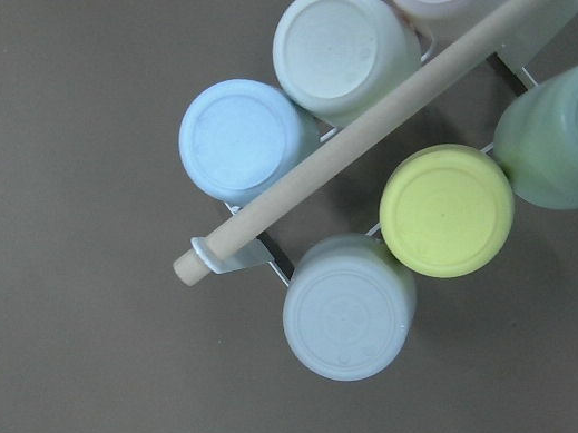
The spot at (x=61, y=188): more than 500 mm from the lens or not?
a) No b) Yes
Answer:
a)
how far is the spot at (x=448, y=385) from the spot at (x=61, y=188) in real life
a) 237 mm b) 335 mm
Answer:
b)
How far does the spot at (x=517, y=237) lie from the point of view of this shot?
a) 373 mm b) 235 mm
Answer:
a)
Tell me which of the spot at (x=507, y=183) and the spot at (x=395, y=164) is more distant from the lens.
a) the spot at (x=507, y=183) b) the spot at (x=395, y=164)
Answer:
b)
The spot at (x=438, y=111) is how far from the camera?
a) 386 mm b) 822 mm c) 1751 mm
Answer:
a)
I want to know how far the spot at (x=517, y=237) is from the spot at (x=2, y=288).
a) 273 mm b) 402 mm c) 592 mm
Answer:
b)
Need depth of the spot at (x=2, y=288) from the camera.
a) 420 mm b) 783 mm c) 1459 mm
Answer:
a)
